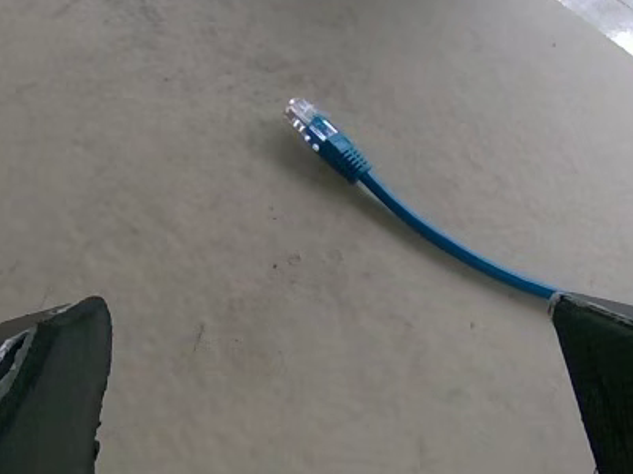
**Which one is more distant from the lens: the spot at (172, 11) or the spot at (190, 239)?**
the spot at (172, 11)

**How far is the spot at (62, 62) located from the spot at (494, 90)?**
6.3 in

**Based on this photo, what's the distance between the spot at (463, 470) and the spot at (172, 11)?**
7.2 in

**Report the depth value at the spot at (295, 33).**
9.4 in

**Depth of the spot at (463, 470) from the viewer?**
6.6 in

**Seen from the camera, which is farther off, the spot at (62, 62) or the spot at (494, 90)?**
the spot at (494, 90)

**What's the 3D distance the spot at (295, 33) to the spot at (190, 239)?**
3.8 in

